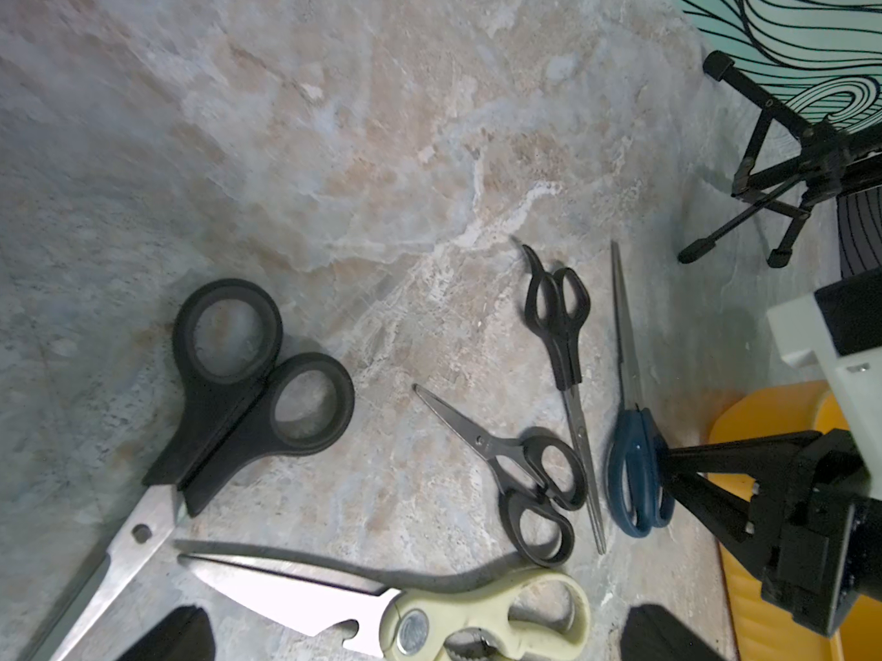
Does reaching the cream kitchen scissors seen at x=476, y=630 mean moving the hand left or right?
right
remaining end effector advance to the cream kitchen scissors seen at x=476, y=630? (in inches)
2.5
